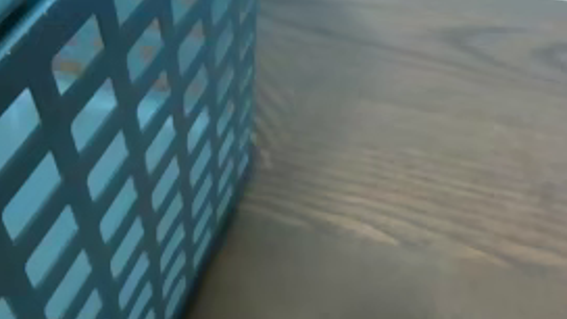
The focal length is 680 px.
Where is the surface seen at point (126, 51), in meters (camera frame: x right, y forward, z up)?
(-0.050, 0.230, 0.034)

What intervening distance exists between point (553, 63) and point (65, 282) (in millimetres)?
477

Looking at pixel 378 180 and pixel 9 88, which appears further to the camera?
pixel 378 180

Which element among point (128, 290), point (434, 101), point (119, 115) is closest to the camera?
point (119, 115)

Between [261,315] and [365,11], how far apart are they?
1.118 ft

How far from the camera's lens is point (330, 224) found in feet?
1.51

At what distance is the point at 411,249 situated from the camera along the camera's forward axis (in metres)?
0.44

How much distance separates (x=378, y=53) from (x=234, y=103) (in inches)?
9.88

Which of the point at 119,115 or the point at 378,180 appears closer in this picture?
the point at 119,115

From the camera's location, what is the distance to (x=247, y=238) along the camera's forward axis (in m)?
0.45

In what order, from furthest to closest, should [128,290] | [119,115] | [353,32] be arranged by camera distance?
[353,32] → [128,290] → [119,115]

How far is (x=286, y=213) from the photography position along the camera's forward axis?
0.47 m

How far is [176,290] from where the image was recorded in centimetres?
36.8

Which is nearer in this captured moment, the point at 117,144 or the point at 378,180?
the point at 117,144

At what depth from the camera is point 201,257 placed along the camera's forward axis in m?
0.41

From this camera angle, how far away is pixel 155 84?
0.897ft

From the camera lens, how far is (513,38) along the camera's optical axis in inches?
23.86

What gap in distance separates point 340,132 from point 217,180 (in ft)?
0.53

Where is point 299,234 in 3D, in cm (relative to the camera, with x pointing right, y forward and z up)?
(1.2, 45.3, -5.0)

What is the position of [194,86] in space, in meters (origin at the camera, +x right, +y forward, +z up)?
(-0.037, 0.306, 0.031)

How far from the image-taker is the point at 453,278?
42.3cm

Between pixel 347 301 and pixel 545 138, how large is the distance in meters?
0.22

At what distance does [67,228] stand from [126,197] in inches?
1.78
